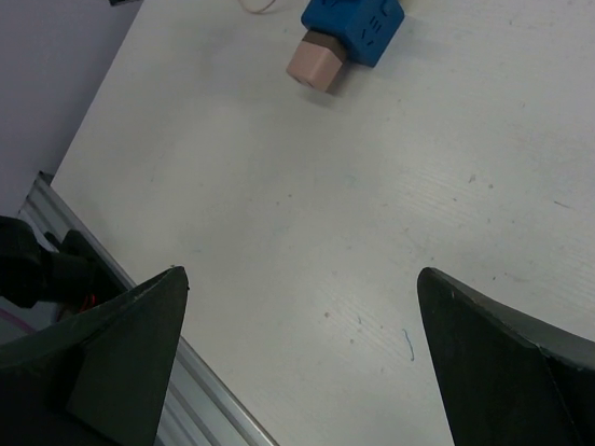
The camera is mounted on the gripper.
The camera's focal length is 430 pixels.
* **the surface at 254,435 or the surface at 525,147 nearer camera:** the surface at 525,147
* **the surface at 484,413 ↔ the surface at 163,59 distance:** 64.2 centimeters
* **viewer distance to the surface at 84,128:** 70.7 centimeters
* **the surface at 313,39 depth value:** 38.1 centimeters
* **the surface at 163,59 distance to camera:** 62.0 centimeters
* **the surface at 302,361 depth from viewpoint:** 36.2 centimeters
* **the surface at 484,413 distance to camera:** 9.4 centimeters
